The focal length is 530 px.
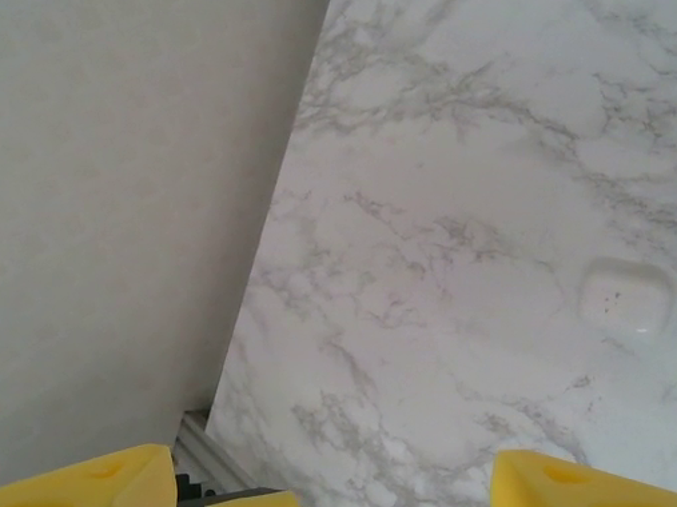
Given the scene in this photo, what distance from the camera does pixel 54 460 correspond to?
0.670 metres

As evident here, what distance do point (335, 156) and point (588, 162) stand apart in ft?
1.012

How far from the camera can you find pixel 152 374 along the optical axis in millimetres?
738

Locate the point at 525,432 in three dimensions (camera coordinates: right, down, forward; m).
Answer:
(0.152, 0.146, 0.424)

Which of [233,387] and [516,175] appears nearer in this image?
[516,175]

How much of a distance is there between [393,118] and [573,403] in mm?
352

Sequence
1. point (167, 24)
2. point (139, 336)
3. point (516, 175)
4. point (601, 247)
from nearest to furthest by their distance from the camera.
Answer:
point (601, 247) < point (516, 175) < point (167, 24) < point (139, 336)

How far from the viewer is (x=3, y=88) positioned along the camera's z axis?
0.548 meters

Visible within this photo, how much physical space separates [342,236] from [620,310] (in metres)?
0.319

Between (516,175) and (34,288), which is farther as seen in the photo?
(34,288)

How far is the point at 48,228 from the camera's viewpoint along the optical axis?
606 mm

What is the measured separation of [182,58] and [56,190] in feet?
0.748

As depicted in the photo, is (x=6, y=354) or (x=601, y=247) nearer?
(x=601, y=247)

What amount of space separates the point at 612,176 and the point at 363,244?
0.263m

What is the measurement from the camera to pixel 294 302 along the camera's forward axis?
66.0cm

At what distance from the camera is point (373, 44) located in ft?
2.119

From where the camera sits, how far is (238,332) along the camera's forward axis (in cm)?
73.3

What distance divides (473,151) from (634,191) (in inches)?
6.09

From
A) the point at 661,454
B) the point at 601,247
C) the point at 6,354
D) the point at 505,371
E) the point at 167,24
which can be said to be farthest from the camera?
the point at 167,24

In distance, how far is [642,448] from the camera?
364 millimetres

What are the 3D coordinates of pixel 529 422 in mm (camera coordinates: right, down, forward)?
(154, 137, 423)

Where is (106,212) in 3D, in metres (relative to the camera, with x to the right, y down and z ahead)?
(-0.288, -0.050, 0.648)

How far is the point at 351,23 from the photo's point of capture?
68.3 cm
